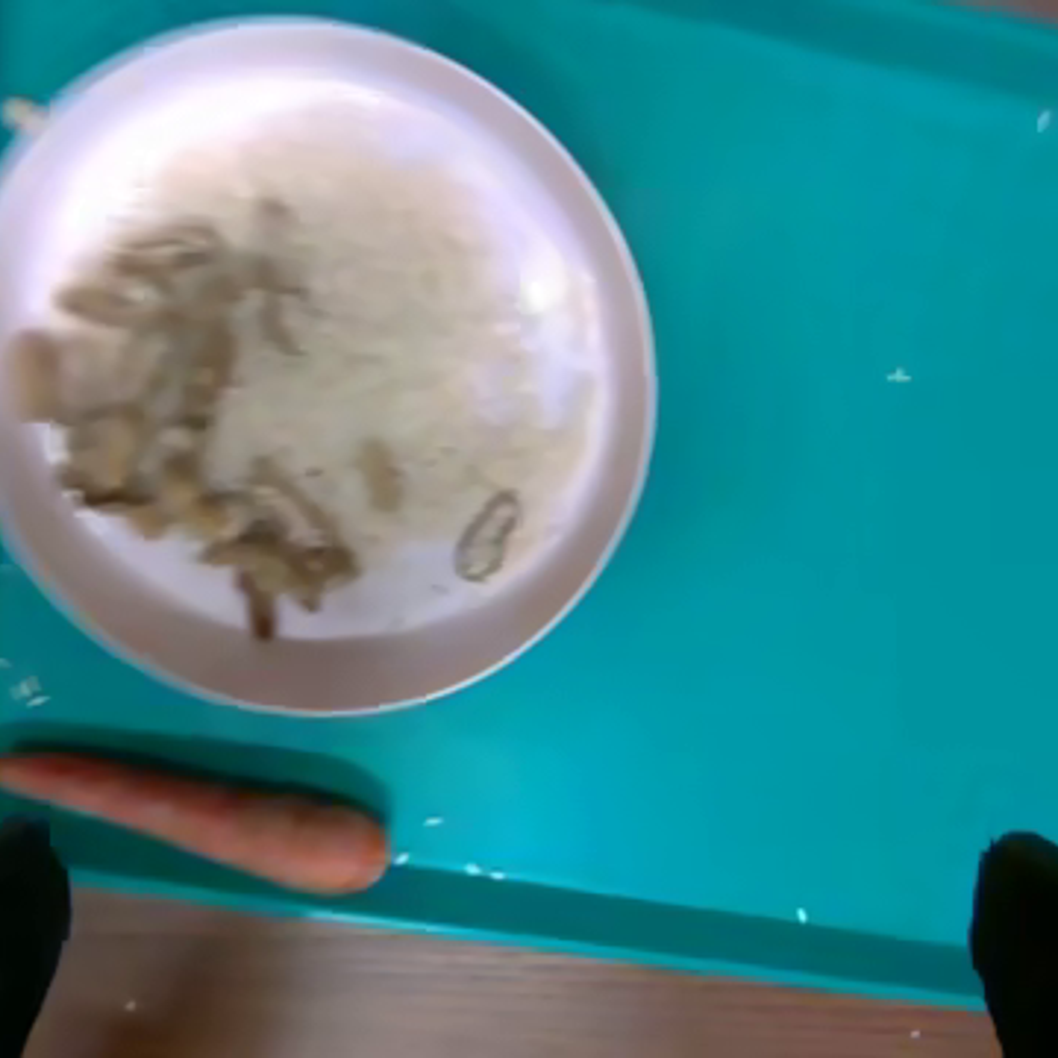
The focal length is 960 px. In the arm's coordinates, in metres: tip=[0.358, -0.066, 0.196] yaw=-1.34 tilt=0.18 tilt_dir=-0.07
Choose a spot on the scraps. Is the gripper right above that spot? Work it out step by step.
Scraps: pixel (183, 412)
Spot straight below the gripper: (486, 467)
Offset right in the image ≈ -0.083 m
Offset up in the image ≈ 0.017 m
Image right, in the arm's axes = (cos(yaw), sin(yaw)) = (cos(-1.34), sin(-1.34)) = (0.229, -0.973)
Image up, in the arm's axes = (-sin(yaw), cos(yaw)) = (0.973, 0.229)
Move = offset right * image right + offset up * image up = -0.083 * (0.229, -0.973) + 0.017 * (0.973, 0.229) = (-0.002, 0.085) m
New position = tip + move = (0.358, -0.066) + (-0.002, 0.085) = (0.356, 0.019) m
Length of the move = sqrt((-0.002)^2 + 0.085^2) = 0.085 m
Lined up (within 0.02 m)? 0.085 >= 0.02, so no
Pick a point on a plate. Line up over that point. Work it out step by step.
Plate: pixel (592, 412)
Spot straight below the gripper: (486, 467)
Offset right in the image ≈ 0.031 m
Offset up in the image ≈ 0.016 m
Image right, in the arm's axes = (cos(yaw), sin(yaw)) = (cos(-1.34), sin(-1.34)) = (0.229, -0.973)
Image up, in the arm's axes = (-sin(yaw), cos(yaw)) = (0.973, 0.229)
Move = offset right * image right + offset up * image up = 0.031 * (0.229, -0.973) + 0.016 * (0.973, 0.229) = (0.023, -0.026) m
New position = tip + move = (0.358, -0.066) + (0.023, -0.026) = (0.381, -0.092) m
Length of the move = sqrt(0.023^2 + (-0.026)^2) = 0.035 m
Already lined up (within 0.02 m)? 0.035 >= 0.02, so no
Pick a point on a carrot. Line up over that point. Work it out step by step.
Carrot: pixel (183, 818)
Spot straight below the gripper: (486, 467)
Offset right in the image ≈ -0.094 m
Offset up in the image ≈ -0.110 m
Image right, in the arm's axes = (cos(yaw), sin(yaw)) = (cos(-1.34), sin(-1.34)) = (0.229, -0.973)
Image up, in the arm's axes = (-sin(yaw), cos(yaw)) = (0.973, 0.229)
Move = offset right * image right + offset up * image up = -0.094 * (0.229, -0.973) + (-0.110) * (0.973, 0.229) = (-0.129, 0.066) m
New position = tip + move = (0.358, -0.066) + (-0.129, 0.066) = (0.229, 0.000) m
Length of the move = sqrt((-0.129)^2 + 0.066^2) = 0.145 m
Already lined up (within 0.02 m)? 0.145 >= 0.02, so no
